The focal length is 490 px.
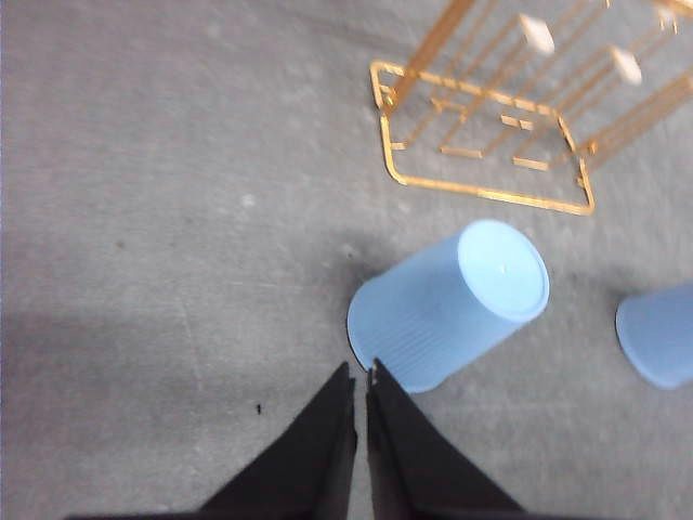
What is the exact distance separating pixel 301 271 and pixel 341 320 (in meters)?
0.042

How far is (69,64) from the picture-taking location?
0.327 m

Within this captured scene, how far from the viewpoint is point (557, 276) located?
0.433 metres

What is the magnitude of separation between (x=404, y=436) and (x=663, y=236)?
54.2 centimetres

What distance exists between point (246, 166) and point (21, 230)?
140 millimetres

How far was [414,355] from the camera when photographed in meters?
0.286

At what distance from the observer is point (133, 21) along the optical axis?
0.364 metres

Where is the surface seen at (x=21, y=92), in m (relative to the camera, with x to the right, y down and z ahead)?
(-0.209, -0.103, 0.304)

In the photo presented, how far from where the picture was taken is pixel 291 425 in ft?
0.306

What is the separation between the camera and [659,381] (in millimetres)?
422

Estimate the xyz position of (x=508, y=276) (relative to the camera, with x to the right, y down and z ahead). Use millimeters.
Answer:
(76, 9, 252)

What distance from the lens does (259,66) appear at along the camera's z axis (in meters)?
0.396

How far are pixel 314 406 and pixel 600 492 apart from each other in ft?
1.101

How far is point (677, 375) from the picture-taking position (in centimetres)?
41.2

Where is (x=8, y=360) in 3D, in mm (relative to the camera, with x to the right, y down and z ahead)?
(-172, 49, 240)

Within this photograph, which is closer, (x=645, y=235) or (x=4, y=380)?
(x=4, y=380)

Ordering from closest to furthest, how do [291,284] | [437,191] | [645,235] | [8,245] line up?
[8,245] → [291,284] → [437,191] → [645,235]

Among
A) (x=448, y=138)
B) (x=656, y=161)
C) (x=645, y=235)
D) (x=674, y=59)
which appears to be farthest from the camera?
(x=674, y=59)

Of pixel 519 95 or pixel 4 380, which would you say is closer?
pixel 4 380

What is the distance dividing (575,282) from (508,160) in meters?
0.130

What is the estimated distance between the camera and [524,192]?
0.464 metres

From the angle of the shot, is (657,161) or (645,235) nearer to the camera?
(645,235)

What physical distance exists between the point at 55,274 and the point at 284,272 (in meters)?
0.128
